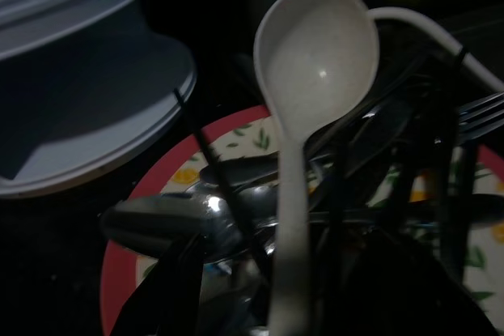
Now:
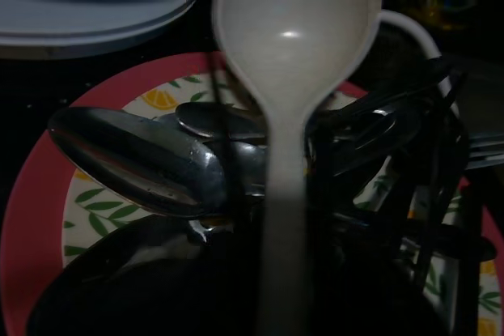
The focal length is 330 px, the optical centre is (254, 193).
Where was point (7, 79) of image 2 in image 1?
[81, 201]
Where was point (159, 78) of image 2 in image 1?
[182, 158]
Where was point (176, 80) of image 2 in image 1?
[194, 155]
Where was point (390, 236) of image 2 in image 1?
[413, 221]
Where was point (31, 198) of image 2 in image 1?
[116, 284]
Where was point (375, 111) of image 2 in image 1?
[370, 112]
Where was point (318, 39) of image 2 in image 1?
[296, 76]
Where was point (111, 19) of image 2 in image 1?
[138, 127]
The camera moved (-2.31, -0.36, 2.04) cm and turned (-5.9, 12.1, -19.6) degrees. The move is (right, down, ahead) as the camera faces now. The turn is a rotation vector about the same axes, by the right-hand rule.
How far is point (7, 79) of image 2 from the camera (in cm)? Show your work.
Match in image 1: (81, 201)
Lens distortion: small
Without the rotation = (81, 201) rotated by (5.9, -12.1, 19.6) degrees = (-7, 85)
Shift in x = -7 - 7 = -14 px
Pixels from centre = -7 - 254 = -261 px
Depth = (focal length · move right - pixels from centre · move ahead) / shift = (330 · (-2.31) - (-261) · 2.04) / (-14) = (-762.3 - (-532.44)) / (-14) = -229.86 / (-14) = 16.4 cm
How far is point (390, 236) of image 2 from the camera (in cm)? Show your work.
Match in image 1: (413, 221)
Lens distortion: small
Without the rotation = (413, 221) rotated by (5.9, -12.1, 19.6) degrees = (323, 223)
Shift in x = 323 - 390 = -67 px
Pixels from centre = 323 - 254 = 69 px
Depth = (focal length · move right - pixels from centre · move ahead) / shift = (330 · (-2.31) - 69 · 2.04) / (-67) = (-762.3 - 140.76) / (-67) = -903.06 / (-67) = 13.5 cm
